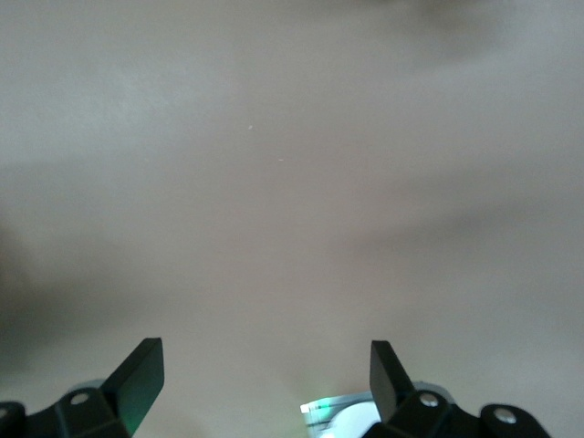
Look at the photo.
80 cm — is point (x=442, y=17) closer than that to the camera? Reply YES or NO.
YES
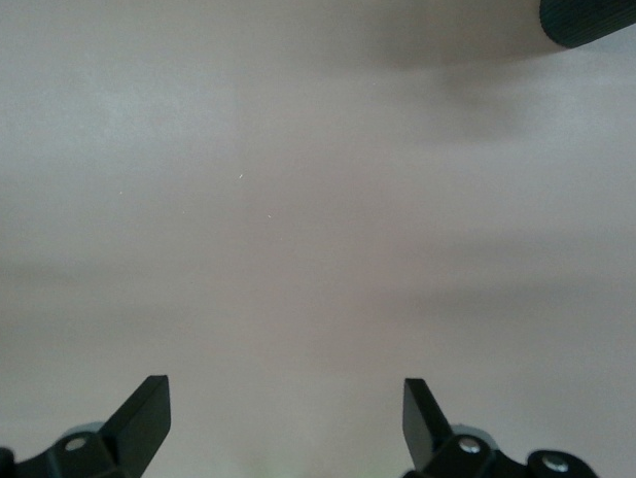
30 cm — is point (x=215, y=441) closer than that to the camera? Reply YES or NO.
NO
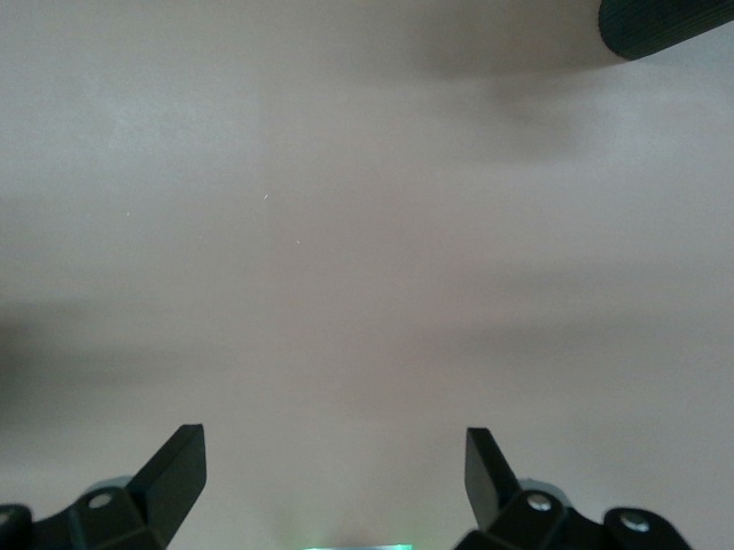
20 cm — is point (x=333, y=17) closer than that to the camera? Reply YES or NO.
NO
